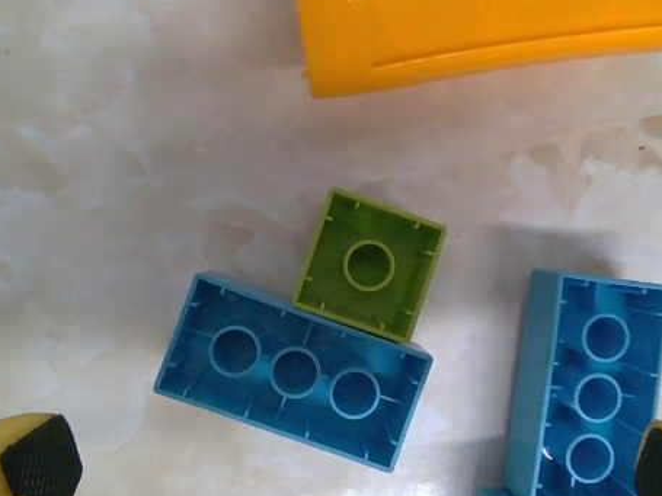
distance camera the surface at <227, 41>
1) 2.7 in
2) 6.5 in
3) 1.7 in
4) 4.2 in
2) 6.5 in
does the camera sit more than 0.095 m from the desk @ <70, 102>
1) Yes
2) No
1) Yes
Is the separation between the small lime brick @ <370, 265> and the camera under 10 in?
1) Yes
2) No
1) Yes
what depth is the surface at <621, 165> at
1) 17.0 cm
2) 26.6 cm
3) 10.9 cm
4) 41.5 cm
1) 17.0 cm
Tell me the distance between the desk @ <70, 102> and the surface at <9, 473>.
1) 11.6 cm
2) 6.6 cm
1) 11.6 cm
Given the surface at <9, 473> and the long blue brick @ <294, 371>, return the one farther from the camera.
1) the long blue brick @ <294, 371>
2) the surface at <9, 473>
1) the long blue brick @ <294, 371>
